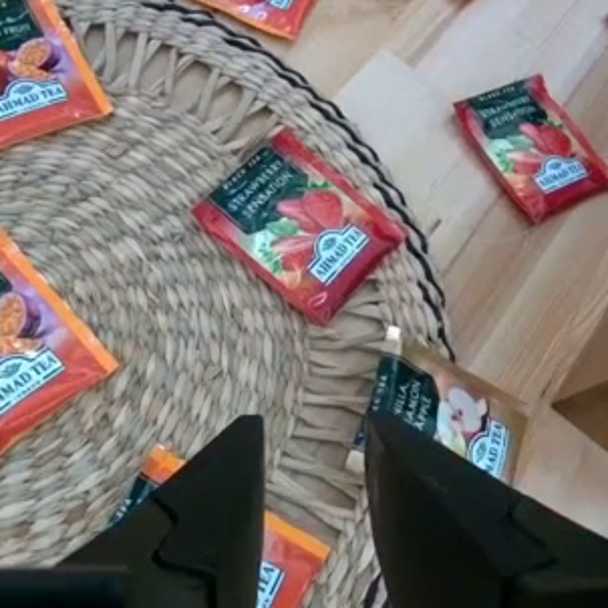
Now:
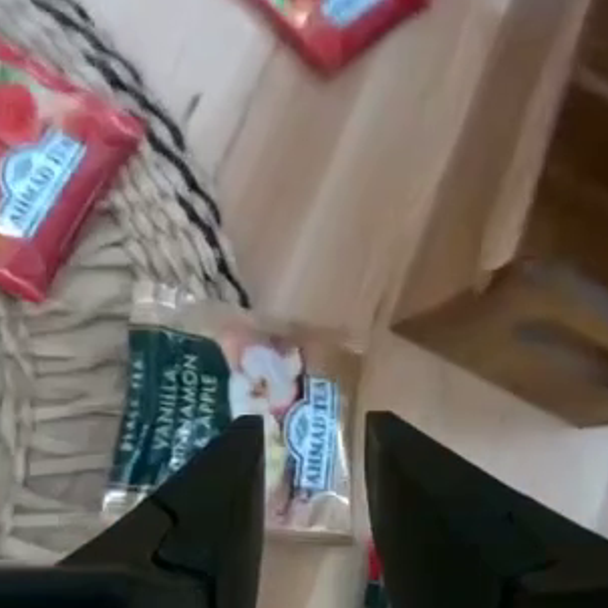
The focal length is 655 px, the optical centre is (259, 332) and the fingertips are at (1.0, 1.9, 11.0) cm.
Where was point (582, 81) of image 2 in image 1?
out of view
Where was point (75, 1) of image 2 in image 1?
[372, 148]
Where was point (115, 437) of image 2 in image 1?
[352, 425]
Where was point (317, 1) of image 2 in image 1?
[532, 173]
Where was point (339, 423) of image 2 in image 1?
[506, 457]
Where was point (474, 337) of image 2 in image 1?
out of view
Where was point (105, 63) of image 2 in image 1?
[385, 189]
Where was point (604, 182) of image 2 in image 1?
out of view
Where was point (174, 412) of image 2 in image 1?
[401, 412]
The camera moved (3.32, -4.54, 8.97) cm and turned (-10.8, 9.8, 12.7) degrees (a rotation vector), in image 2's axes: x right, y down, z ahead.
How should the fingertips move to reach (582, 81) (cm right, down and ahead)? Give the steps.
In image 1: out of view, so can't triangulate
Depth ≈ 19.6 cm
Right of the camera ≈ 9.8 cm
Down from the camera ≈ -7.6 cm
From the fingertips = (right, down, depth) - fingertips = (9.8, -7.6, 19.6) - (1.0, 1.9, 11.0) = (8.8, -9.5, 8.6) cm
Would the fingertips close on that exact spot? no
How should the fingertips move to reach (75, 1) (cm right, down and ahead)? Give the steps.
In image 1: (372, 148)
Lens distortion: small
Corrected for the turn = (372, 148) rotated by (10.8, -9.8, -12.7) degrees = (204, -1)
Shift in x = 204 - 75 = 129 px
Pixels from centre = 204 - 259 = -55 px
Depth = (focal length × move right - pixels from centre × move ahead) / shift = (655 × 3.32 - (-55) × 8.97) / 129 = (2174.6 - (-493.35)) / 129 = 2667.95 / 129 = 20.7 cm
Right of the camera = (x - centre x) × depth / focal length = (75 - 259) × 20.7 / 655 = -5.8 cm
Down from the camera = (y - centre y) × depth / focal length = (1 - 332) × 20.7 / 655 = -10.5 cm
From the fingertips = (right, down, depth) - fingertips = (-5.8, -10.5, 20.7) - (1.0, 1.9, 11.0) = (-6.8, -12.4, 9.7) cm
Would the fingertips close on that exact spot? no
